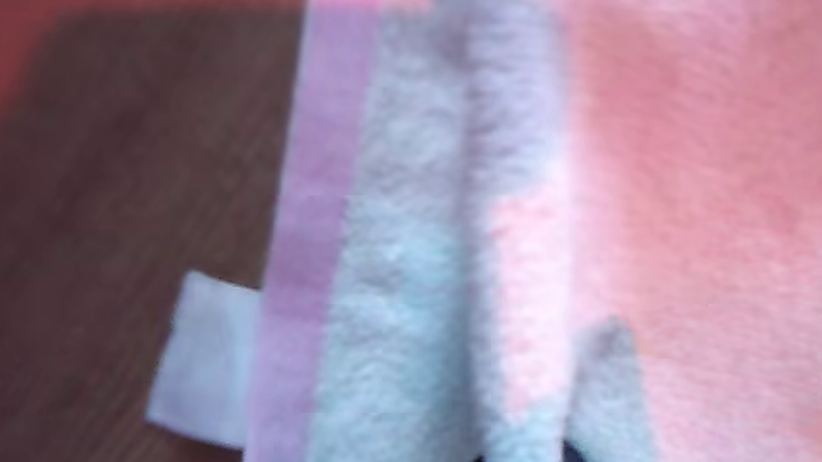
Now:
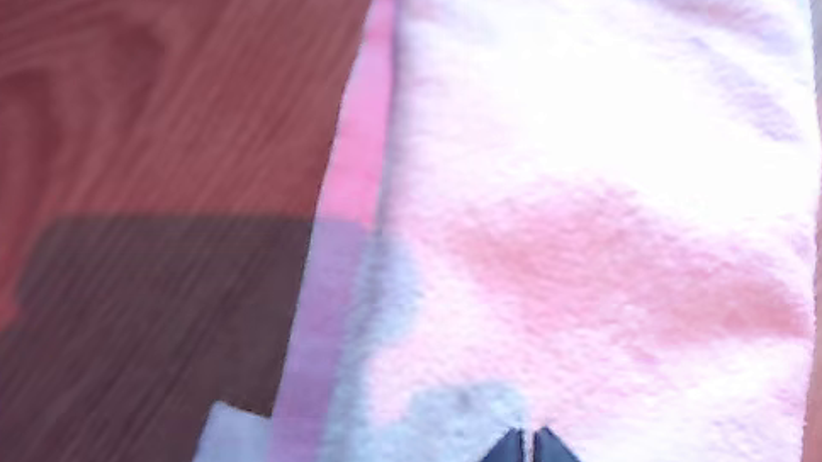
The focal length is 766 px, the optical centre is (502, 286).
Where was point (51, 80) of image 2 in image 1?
out of view
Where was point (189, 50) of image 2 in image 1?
out of view
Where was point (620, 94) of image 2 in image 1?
out of view
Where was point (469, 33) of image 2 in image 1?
out of view
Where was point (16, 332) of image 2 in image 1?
out of view
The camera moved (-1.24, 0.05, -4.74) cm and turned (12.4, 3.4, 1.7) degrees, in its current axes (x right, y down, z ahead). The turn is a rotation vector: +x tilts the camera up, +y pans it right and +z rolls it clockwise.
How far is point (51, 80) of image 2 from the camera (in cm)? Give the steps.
In image 1: out of view, so can't triangulate
Depth ≈ 20.4 cm
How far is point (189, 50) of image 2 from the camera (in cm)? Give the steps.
In image 1: out of view, so can't triangulate
Depth ≈ 21.1 cm
